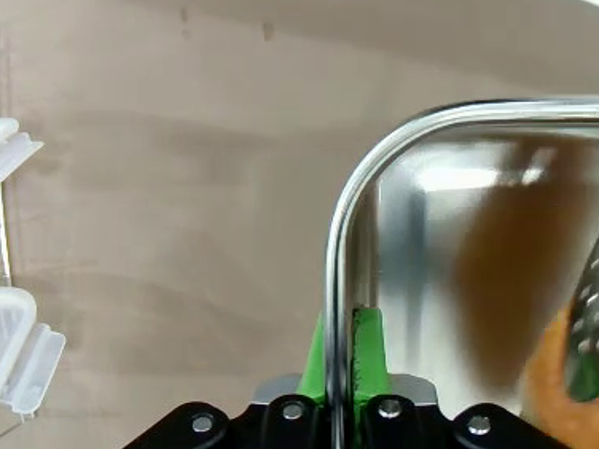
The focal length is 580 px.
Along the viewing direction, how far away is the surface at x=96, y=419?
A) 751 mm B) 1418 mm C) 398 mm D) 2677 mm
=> C
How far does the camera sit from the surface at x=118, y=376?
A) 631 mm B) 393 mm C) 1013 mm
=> B
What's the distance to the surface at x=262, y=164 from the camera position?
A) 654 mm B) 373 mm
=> B
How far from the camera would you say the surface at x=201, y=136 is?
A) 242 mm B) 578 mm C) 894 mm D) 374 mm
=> D
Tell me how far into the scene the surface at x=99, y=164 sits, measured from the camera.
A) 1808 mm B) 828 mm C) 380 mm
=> C
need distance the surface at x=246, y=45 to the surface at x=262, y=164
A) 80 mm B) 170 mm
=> A
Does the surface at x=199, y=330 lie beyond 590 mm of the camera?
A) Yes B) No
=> B
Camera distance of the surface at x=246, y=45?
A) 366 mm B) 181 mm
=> A
